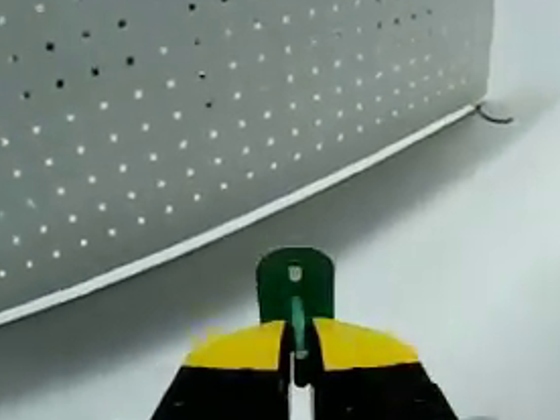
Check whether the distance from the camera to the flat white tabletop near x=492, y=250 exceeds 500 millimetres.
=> Nope
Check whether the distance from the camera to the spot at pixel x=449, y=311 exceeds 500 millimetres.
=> Nope
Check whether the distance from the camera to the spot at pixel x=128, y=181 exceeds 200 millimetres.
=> Yep
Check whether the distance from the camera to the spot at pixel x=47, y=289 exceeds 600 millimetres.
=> Nope
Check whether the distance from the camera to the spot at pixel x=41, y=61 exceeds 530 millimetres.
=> Nope
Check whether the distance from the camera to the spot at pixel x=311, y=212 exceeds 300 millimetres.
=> Yep
